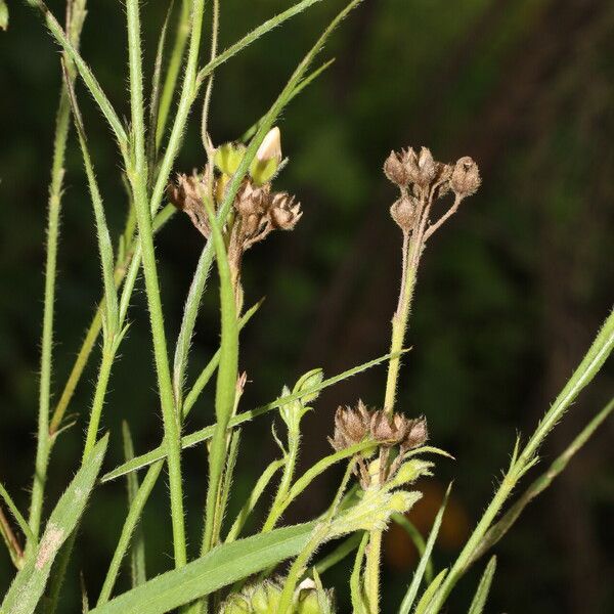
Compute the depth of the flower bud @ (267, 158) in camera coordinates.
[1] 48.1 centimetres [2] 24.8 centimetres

2

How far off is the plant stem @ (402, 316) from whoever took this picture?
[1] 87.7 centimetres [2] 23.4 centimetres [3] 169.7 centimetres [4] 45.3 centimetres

2

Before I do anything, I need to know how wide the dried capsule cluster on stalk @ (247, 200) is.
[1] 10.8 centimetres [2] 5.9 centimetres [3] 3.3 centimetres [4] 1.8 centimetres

4

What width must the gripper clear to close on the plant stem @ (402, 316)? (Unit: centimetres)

0.2 centimetres.

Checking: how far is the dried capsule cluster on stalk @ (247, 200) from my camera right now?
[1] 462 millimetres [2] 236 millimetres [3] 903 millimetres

2

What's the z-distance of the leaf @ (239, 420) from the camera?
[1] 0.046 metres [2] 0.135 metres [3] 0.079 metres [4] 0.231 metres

4

